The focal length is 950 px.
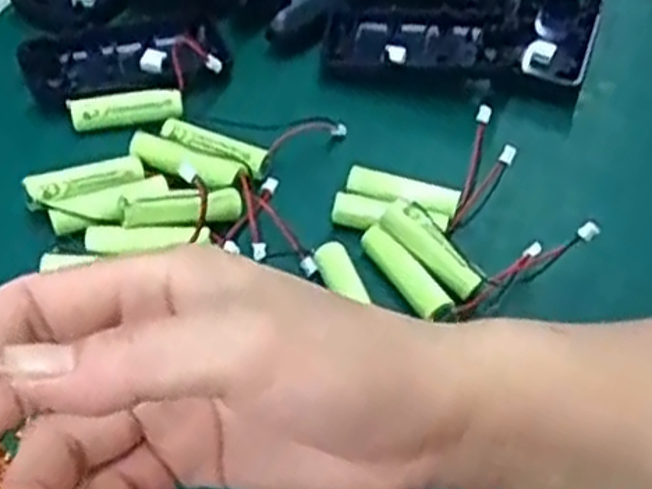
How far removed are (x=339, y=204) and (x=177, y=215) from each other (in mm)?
71

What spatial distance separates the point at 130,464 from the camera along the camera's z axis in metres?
0.27

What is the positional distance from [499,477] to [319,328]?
0.260ft

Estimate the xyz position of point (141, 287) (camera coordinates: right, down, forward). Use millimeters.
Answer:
(-49, 12, 254)

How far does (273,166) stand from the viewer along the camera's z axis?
44.2 cm

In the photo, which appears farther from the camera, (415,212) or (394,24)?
(394,24)

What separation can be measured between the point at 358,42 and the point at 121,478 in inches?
12.21

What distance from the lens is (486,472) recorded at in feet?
0.90

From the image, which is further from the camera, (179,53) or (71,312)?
(179,53)

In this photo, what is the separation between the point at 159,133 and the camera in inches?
17.68

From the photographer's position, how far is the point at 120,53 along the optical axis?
501 mm

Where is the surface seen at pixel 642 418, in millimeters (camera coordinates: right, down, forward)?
(92, 50, 266)

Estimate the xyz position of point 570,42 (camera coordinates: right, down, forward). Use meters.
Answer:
(0.129, -0.106, 0.501)

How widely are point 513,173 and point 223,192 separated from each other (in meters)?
0.13

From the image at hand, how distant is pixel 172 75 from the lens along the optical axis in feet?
1.54

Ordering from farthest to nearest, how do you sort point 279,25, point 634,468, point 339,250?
point 279,25
point 339,250
point 634,468

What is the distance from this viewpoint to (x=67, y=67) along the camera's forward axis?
1.599 feet

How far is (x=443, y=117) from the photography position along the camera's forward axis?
18.70 inches

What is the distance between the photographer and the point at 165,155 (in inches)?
16.86

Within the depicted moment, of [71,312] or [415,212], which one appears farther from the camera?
[415,212]

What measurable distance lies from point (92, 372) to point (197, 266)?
0.04 metres

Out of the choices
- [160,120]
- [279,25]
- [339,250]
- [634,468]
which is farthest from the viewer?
[279,25]
